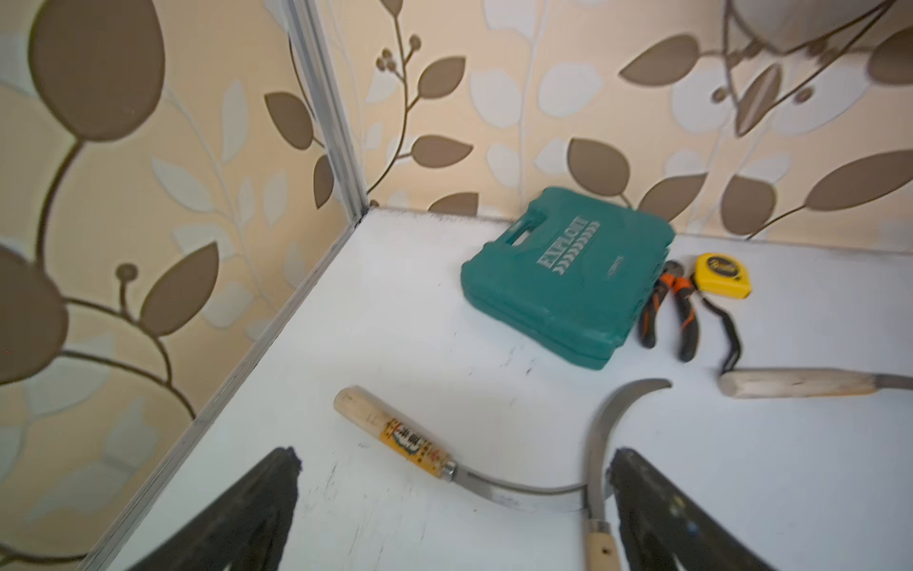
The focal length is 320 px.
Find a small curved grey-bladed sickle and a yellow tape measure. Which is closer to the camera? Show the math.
Small curved grey-bladed sickle: pixel (528, 498), depth ≈ 26.8 cm
Yellow tape measure: pixel (721, 274), depth ≈ 39.5 cm
Comparison: 26.8 < 39.5
Closer to the camera: small curved grey-bladed sickle
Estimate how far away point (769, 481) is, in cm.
26.6
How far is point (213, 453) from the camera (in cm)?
31.8
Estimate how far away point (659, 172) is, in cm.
47.6
